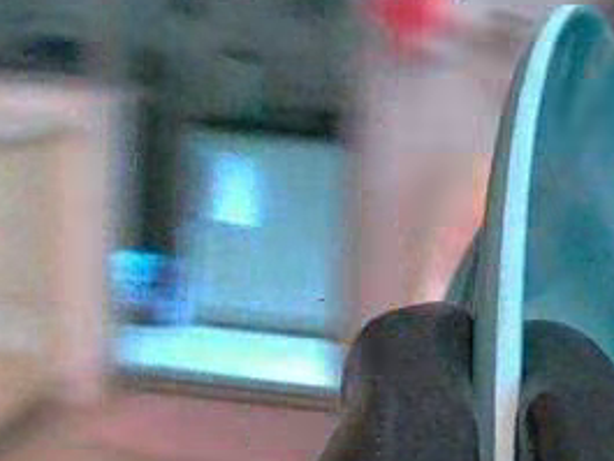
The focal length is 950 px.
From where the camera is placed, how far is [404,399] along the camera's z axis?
7.0 cm

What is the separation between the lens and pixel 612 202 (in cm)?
17.9

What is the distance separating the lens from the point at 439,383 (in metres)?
0.073

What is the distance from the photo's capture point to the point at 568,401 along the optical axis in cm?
7.2

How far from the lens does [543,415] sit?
71 mm

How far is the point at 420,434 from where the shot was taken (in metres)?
0.067
